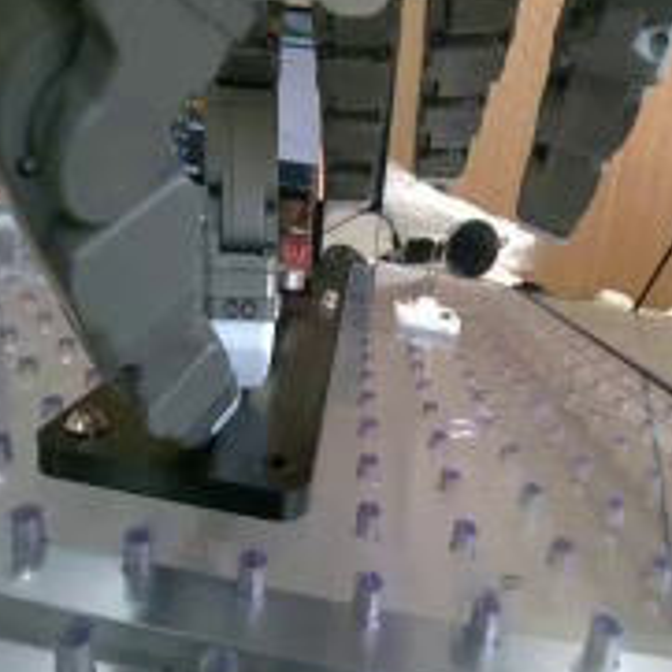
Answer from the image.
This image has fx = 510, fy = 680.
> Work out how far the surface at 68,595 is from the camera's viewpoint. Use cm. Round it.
Maybe 9 cm.
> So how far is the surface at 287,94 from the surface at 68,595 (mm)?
1185 mm or so.
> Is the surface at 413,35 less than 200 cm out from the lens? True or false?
false
